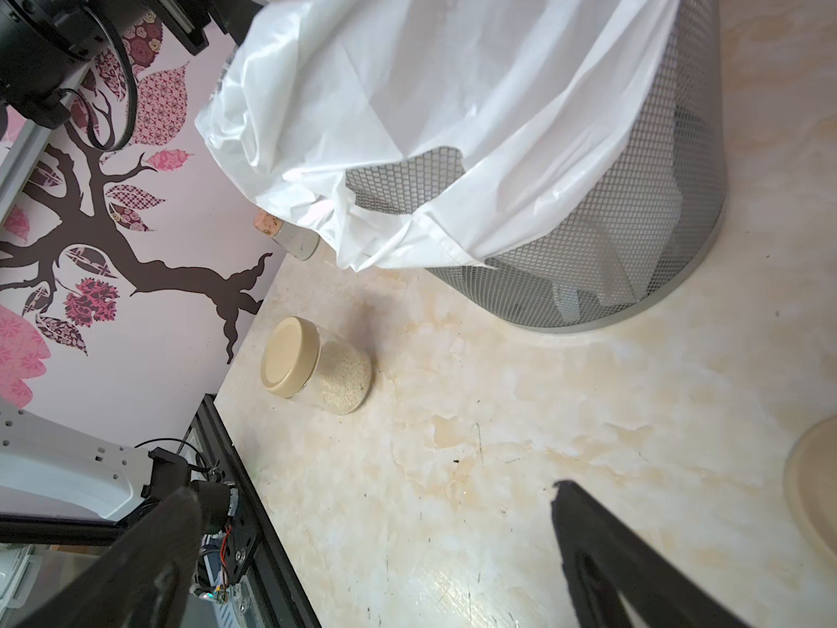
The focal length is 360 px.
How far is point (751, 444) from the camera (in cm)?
20.8
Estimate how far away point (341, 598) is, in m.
0.36
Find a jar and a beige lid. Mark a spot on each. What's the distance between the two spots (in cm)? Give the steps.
Jar: at (315, 370), depth: about 38.6 cm
Beige lid: at (294, 343), depth: about 39.1 cm
Difference across the image: about 3.6 cm
Depth difference = 39.1 - 38.6 = 0.5 cm
Distance = sqrt(difference across the image^2 + depth difference^2) = sqrt(3.6^2 + 0.5^2) = 3.6 cm
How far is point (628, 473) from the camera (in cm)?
24.1
